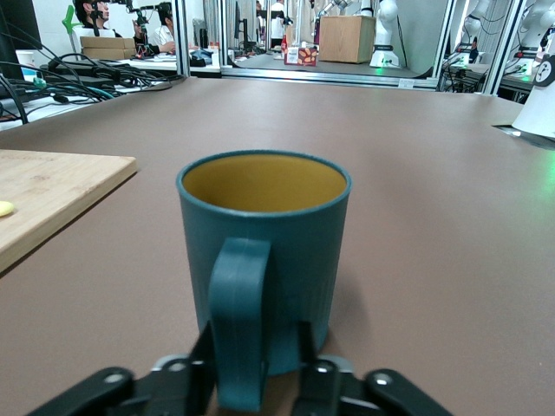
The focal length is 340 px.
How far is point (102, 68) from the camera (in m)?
1.050
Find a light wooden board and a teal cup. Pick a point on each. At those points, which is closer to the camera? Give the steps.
Light wooden board: at (50, 186), depth ≈ 32.6 cm
Teal cup: at (239, 199), depth ≈ 17.3 cm
Compare the depths: 17.3 < 32.6
Closer to the camera: teal cup
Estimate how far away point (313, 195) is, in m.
0.166
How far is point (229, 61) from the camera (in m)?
1.901
